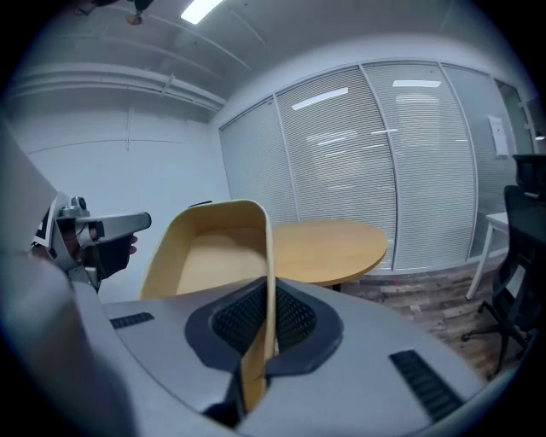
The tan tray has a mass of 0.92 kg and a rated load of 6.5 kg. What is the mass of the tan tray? The tan tray has a mass of 0.92 kg.
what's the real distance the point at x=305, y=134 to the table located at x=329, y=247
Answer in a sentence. Between the point at x=305, y=134 and the table located at x=329, y=247, the distance is 4.1 ft.
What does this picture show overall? A gripper holds a tan, open tray by its edge in an office-like room with a rounded wooden table, glass panels with blinds and a black chair.
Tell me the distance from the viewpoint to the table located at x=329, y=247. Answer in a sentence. The camera is separated from the table located at x=329, y=247 by 2.2 ft.
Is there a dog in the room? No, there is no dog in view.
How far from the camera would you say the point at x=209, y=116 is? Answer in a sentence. In this image, the depth of the point at x=209, y=116 is roughly 6.3 ft.
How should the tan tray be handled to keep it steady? Grip its rim firmly, keep it level
